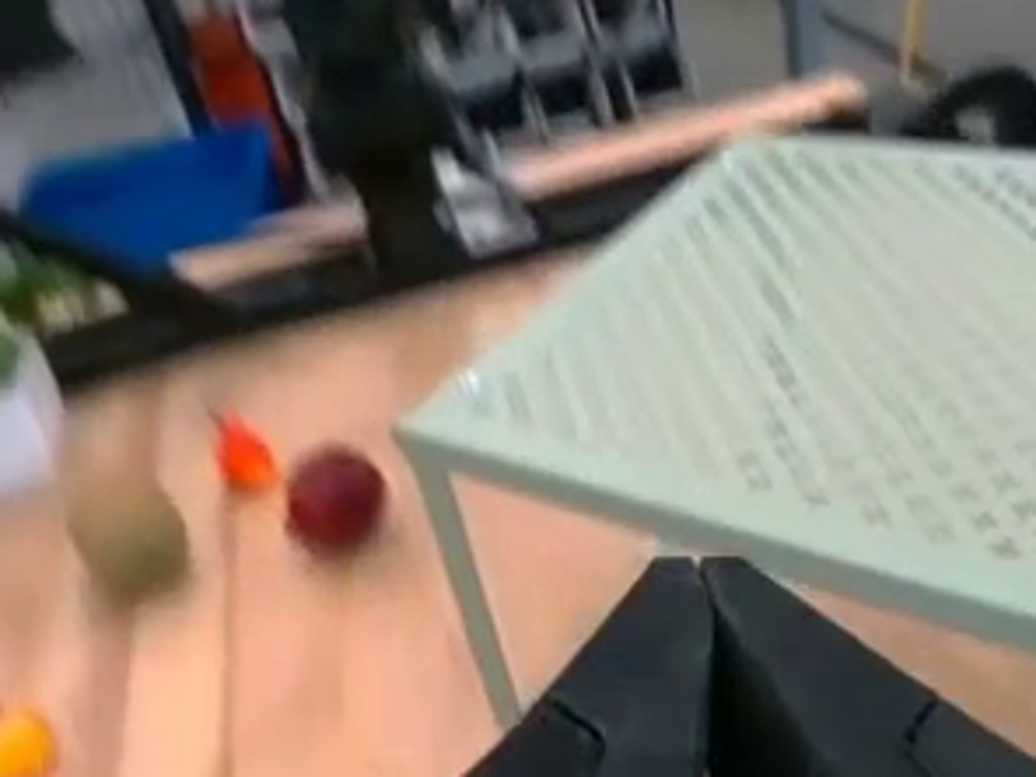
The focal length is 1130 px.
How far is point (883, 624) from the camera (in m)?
0.452
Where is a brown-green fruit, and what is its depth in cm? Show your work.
Position in the image: (131, 530)
Edges: (110, 490), (156, 596)
Apparent size = √((156 - 110)² + (596 - 490)²) = 116 px
Physical size ≈ 5.6 cm
Distance = focal length · physical size / apparent size = 1130 · 5.6 / 116 = 54.6 cm
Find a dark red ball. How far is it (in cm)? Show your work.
Position in the image: (341, 491)
Edges: (337, 446), (337, 551)
Apparent size = 551 - 446 = 105 px
Physical size ≈ 5.0 cm
Distance = focal length · physical size / apparent size = 1130 · 5.0 / 105 = 53.8 cm
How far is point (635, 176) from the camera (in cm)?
83.5
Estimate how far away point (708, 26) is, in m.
3.622
